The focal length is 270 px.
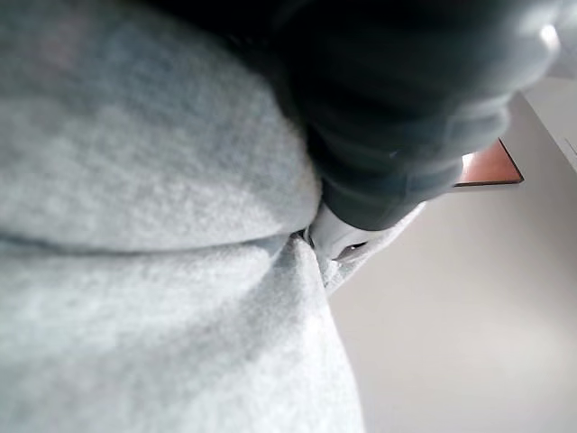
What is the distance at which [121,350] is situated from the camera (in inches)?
2.19

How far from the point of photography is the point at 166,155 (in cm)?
5.5

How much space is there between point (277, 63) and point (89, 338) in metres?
0.07

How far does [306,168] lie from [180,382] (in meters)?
0.06

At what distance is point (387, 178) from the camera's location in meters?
0.07

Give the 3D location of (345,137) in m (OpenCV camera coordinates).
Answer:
(0.011, -0.019, 0.062)

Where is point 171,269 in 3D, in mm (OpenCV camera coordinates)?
(-29, 11, 65)

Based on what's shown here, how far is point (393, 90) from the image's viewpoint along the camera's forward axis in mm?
50

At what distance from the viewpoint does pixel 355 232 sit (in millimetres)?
79

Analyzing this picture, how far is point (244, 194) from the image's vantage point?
66 millimetres

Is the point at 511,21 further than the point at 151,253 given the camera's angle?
No

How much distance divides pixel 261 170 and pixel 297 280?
0.03m

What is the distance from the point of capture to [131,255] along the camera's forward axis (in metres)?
0.06

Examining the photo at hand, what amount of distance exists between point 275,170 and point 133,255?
0.04 metres

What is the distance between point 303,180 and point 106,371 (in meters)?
0.06

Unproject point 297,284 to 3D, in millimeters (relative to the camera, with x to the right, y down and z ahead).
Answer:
(1, 17, 76)

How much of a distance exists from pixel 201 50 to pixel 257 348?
6.6 cm

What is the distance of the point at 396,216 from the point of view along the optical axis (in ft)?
0.24

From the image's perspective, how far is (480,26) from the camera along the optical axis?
4.1 cm

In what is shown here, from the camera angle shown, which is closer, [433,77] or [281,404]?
[433,77]
